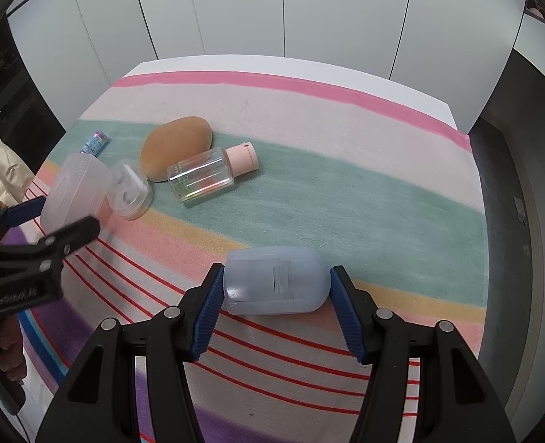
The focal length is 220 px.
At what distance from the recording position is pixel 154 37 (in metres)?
0.87

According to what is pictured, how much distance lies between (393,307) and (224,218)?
122 mm

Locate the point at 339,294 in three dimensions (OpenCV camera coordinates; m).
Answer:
(0.031, 0.034, 0.097)

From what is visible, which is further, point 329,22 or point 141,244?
point 329,22

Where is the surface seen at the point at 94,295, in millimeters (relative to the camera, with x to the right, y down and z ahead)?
(-134, 58, 124)

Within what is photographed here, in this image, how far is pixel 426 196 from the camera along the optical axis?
5.70 inches

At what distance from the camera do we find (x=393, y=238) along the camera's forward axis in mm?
133

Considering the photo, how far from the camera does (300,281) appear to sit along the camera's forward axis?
0.11 metres

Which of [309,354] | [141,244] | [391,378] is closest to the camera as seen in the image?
[391,378]

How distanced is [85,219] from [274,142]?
15.7 cm

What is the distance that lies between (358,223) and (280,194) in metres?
0.06

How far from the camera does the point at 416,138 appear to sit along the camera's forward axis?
172 millimetres

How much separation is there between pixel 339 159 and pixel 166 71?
29.8 centimetres

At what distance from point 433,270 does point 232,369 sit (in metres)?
0.14

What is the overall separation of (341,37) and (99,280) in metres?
0.98

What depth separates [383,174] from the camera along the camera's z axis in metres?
0.15

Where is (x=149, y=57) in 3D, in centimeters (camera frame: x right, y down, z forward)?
(-78.8, -101.8, 97.3)

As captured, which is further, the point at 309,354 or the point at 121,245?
the point at 121,245

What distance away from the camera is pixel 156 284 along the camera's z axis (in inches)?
5.04

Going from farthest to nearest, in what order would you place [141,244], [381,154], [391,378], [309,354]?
[381,154], [141,244], [309,354], [391,378]

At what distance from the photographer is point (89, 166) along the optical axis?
12.0cm

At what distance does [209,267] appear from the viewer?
132 millimetres

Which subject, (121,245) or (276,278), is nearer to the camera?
(276,278)
